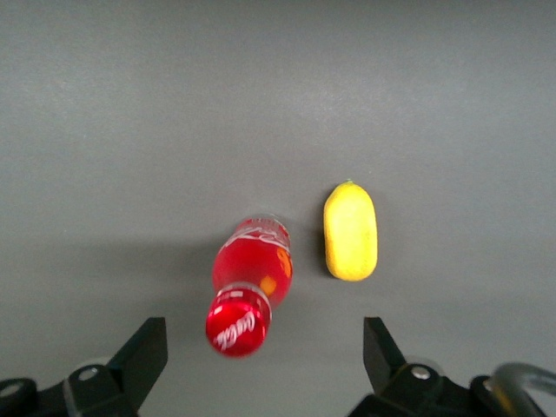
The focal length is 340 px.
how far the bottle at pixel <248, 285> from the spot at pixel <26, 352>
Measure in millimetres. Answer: 317 mm.
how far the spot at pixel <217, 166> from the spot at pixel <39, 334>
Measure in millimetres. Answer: 248 mm.
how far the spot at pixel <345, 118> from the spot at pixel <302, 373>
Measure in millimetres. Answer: 257 mm.
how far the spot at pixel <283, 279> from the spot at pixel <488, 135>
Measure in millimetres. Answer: 251 mm.
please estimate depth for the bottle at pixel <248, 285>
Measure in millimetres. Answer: 160 mm.
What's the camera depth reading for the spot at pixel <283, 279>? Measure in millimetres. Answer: 207 mm.
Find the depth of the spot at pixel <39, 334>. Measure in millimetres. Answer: 333 mm.
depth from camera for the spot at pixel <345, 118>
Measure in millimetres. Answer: 313 mm.
